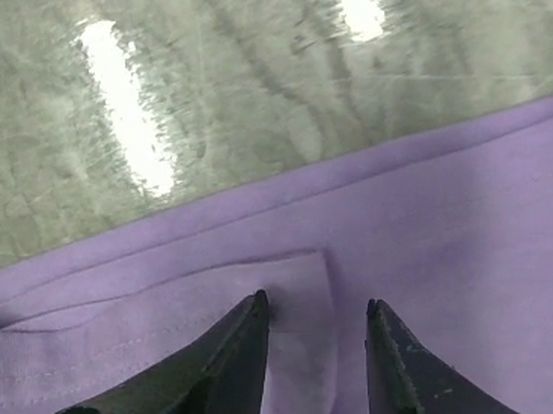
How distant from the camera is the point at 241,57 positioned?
15.0cm

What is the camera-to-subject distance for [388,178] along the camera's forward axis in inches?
5.83

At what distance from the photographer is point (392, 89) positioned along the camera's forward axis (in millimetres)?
146

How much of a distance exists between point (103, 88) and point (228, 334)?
77mm

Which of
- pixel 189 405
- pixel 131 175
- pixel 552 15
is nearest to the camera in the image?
pixel 189 405

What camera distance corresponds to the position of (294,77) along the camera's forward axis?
149 millimetres

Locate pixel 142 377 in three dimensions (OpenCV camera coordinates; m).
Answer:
(-0.021, 0.027, 0.095)

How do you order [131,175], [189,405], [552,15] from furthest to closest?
[131,175] > [552,15] > [189,405]

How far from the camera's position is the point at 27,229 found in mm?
167

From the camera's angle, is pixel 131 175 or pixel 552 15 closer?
pixel 552 15

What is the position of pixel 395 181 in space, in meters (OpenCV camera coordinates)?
(0.030, -0.006, 0.148)

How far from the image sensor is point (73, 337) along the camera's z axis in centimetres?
16.9

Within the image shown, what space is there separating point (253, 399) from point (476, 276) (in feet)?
0.219

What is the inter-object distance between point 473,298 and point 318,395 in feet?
0.165

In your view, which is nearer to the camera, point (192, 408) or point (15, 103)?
point (192, 408)

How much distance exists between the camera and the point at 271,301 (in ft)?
0.526

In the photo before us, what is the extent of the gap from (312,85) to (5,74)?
0.078 m

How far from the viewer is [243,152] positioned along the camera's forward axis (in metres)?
0.155

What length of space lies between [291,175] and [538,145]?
0.063 m

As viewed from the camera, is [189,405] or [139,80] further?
[139,80]

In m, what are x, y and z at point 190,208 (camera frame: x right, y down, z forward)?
(-0.022, 0.001, 0.159)

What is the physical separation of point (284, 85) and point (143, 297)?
6.8 cm

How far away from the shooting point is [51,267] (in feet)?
0.548
